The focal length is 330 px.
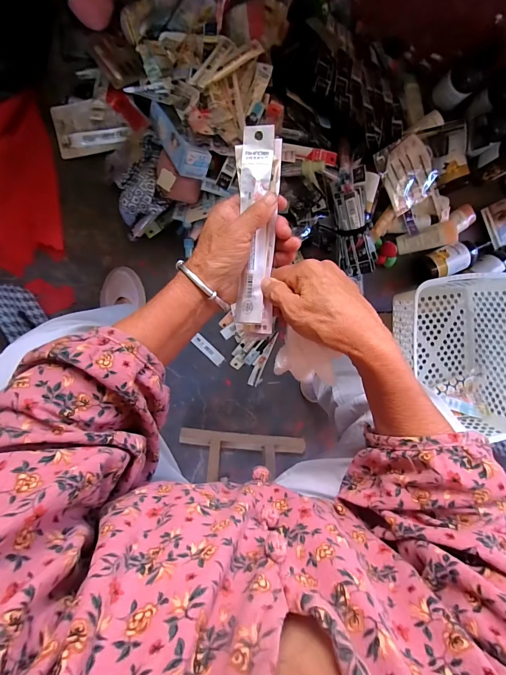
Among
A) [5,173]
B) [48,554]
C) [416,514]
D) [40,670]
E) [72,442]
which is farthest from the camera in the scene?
[5,173]

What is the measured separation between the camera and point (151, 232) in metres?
0.678

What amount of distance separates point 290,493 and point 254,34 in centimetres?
75.6

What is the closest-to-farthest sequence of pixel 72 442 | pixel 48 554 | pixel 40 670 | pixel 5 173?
pixel 40 670
pixel 48 554
pixel 72 442
pixel 5 173

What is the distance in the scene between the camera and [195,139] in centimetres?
53.4

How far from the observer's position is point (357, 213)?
642 millimetres

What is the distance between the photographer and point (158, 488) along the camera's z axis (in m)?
0.276

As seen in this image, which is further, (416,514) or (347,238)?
(347,238)

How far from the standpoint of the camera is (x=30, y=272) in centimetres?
72.5

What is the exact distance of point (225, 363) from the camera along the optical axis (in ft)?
2.486

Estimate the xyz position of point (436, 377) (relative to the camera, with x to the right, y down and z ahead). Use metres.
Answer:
(0.374, 0.082, 0.662)

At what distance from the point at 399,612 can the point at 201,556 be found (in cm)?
13.2

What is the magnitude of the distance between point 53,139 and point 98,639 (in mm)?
879

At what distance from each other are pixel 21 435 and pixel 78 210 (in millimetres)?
656

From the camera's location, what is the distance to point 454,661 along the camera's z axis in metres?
0.172

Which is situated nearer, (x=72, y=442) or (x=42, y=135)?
(x=72, y=442)

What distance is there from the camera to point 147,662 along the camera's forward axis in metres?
0.138

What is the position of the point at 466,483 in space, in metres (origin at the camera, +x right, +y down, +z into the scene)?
(0.160, 0.109, 0.244)

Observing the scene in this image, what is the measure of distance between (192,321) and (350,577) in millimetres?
219

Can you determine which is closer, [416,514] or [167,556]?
[167,556]

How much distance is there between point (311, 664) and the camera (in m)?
0.164

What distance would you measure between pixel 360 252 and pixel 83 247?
23.91 inches

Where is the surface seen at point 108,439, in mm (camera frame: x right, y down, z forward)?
(-109, 77, 245)
